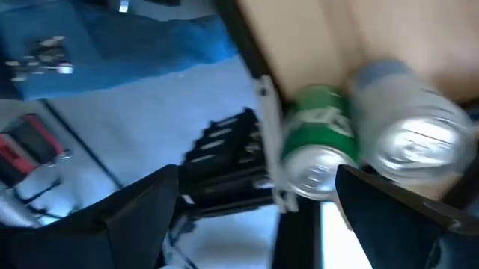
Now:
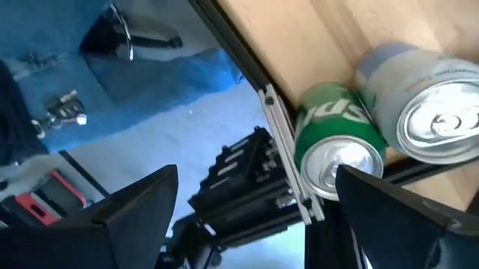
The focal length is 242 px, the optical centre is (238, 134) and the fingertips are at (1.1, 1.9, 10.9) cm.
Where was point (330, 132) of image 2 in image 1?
[316, 140]
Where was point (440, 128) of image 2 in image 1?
[411, 154]
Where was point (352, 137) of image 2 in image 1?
[334, 149]
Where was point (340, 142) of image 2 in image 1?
[322, 151]
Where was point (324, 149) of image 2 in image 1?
[308, 154]
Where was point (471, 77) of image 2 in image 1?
[448, 118]
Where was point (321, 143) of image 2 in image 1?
[306, 148]
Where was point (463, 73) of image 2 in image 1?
[443, 112]
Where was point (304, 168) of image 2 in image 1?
[287, 166]
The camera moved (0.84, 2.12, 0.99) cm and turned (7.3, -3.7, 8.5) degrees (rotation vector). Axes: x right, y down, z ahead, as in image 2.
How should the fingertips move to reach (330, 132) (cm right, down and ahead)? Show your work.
In image 1: (316, 140)
Lens distortion: small
With the camera's turn undone = (316, 140) rotated by (-7.3, 3.7, -8.5) degrees = (337, 158)
Disparity in y = 158 - 132 = 26 px
Pixels from centre = 158 - 134 = 24 px
Depth = (focal length · move down - pixels from centre · move ahead) / disparity = (242 · 2.12 - 24 · 0.99) / 26 = (513.04 - 23.76) / 26 = 489.28 / 26 = 18.8 cm
Right of the camera = (x - centre x) · depth / focal length = (330 - 238) · 18.8 / 242 = 7.1 cm
Down from the camera = (y - centre y) · depth / focal length = (132 - 134) · 18.8 / 242 = -0.2 cm
From the fingertips = (right, down, depth) - fingertips = (7.1, -0.2, 18.8) - (1.1, 1.9, 10.9) = (6.0, -2.1, 7.9) cm
Between the fingers? no
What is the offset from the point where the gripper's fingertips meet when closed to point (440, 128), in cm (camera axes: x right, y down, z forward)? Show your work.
In image 1: (411, 154)
Lens distortion: small
With the camera's turn undone = (411, 154) rotated by (-7.3, 3.7, -8.5) degrees = (442, 158)
Disparity in y = 158 - 128 = 30 px
Pixels from centre = 158 - 134 = 24 px
Depth = (focal length · move down - pixels from centre · move ahead) / disparity = (242 · 2.12 - 24 · 0.99) / 30 = (513.04 - 23.76) / 30 = 489.28 / 30 = 16.3 cm
Right of the camera ≈ 13.8 cm
Down from the camera ≈ -0.4 cm
From the fingertips = (right, down, depth) - fingertips = (13.8, -0.4, 16.3) - (1.1, 1.9, 10.9) = (12.7, -2.3, 5.4) cm
Between the fingers? no
